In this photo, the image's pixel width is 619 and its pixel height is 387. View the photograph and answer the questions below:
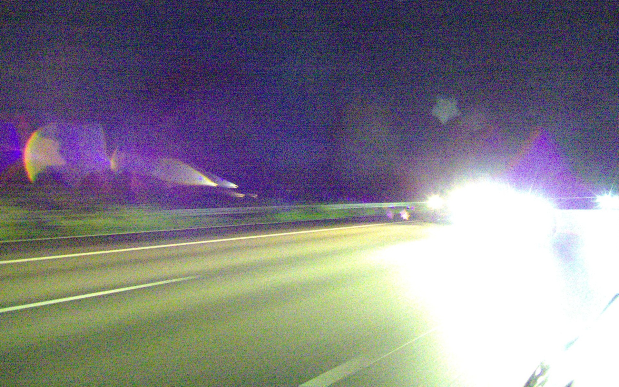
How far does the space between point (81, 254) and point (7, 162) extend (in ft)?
173

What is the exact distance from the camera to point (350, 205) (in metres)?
21.7

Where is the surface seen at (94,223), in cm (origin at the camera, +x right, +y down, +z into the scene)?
(-767, 116, 1162)

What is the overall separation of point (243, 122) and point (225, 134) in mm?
1381

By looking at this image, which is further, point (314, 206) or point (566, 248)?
point (314, 206)

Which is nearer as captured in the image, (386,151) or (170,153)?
(170,153)

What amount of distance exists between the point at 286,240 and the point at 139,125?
13.7 meters

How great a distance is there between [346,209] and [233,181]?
297 inches

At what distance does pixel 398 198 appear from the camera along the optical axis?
31.4 m

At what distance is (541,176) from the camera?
66.3 m

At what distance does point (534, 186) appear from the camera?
5660cm

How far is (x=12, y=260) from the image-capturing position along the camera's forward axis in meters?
7.16

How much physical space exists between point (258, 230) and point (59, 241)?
6485 mm

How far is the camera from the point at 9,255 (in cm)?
763

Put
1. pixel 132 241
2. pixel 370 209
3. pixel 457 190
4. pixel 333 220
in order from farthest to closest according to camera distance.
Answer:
pixel 370 209 → pixel 457 190 → pixel 333 220 → pixel 132 241

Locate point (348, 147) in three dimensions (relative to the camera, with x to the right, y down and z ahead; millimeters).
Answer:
(4066, -3836, 30058)

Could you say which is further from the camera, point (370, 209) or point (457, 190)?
point (370, 209)

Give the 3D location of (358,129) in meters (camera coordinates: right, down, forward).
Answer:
(4.99, -5.50, 30.21)

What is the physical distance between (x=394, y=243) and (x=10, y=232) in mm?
12412

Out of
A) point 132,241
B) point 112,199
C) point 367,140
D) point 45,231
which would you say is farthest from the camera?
point 367,140

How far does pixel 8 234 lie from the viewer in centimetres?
1031

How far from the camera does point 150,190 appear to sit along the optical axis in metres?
16.7

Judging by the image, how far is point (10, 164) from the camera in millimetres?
45666
